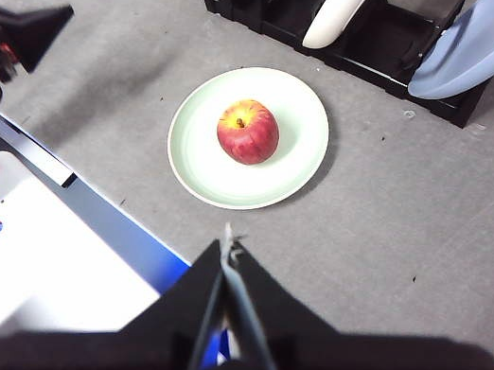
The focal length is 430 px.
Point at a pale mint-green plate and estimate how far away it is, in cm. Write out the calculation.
Location: (226, 184)
Edge pixels: (167, 138), (327, 138)
Size in pixels = 327 - 167 = 160 px
Physical size ≈ 19.9 cm
Distance from the camera = focal length × physical size / size in pixels = 430 × 19.9 / 160 = 53.5 cm
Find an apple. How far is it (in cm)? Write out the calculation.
Location: (248, 127)
Edge pixels: (225, 110), (271, 155)
Size in pixels = √((271 - 225)² + (155 - 110)²) = 64 px
Physical size ≈ 7.5 cm
Distance from the camera = focal length × physical size / size in pixels = 430 × 7.5 / 64 = 50.4 cm
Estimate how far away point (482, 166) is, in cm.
47.2
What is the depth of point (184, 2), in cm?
68.0
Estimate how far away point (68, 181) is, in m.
0.585
